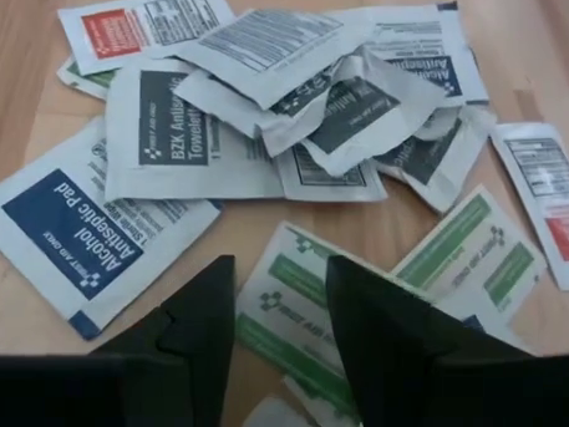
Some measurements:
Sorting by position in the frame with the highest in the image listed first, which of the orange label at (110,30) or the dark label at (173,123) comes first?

the orange label

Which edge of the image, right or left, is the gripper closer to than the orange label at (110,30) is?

right

